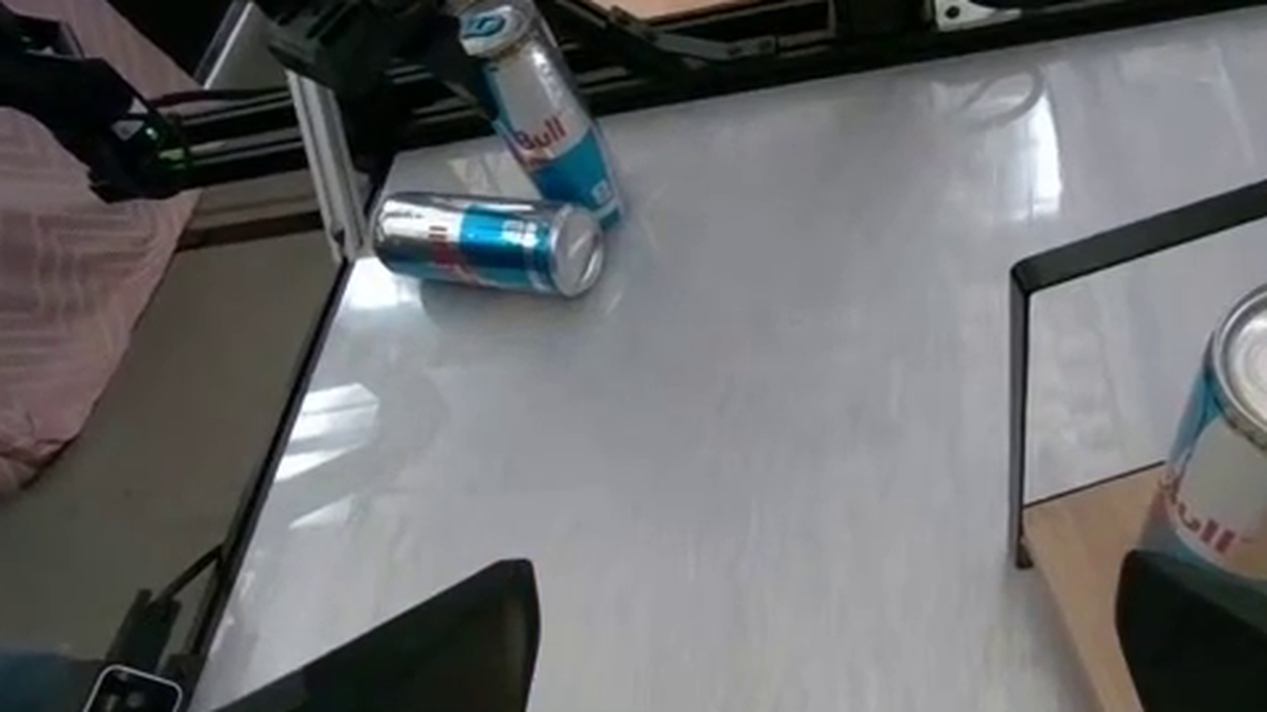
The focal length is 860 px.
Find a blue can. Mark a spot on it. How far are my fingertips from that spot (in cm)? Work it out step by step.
Where the fingertips would meet: at (828, 612), depth ≈ 10.9 cm
Blue can: at (527, 90), depth ≈ 43.7 cm
Forward = object depth − fingertip depth = 43.7 − 10.9 = 32.8 cm
Right of the fingertips ≈ -12.3 cm
Down from the fingertips ≈ -21.2 cm
Distance = √(forward² + right² + down²) = √(32.8² + (-12.3)² + (-21.2)²) = 40.9 cm
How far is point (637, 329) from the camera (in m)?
0.486
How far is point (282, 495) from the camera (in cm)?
49.2
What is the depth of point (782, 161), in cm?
52.3
